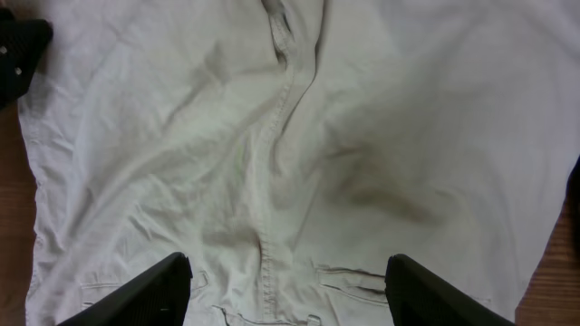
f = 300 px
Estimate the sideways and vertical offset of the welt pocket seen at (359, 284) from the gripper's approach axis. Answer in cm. right by 6.8 centimeters, down by 15.2 centimeters
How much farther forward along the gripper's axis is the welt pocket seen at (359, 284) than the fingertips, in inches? 5.3 inches
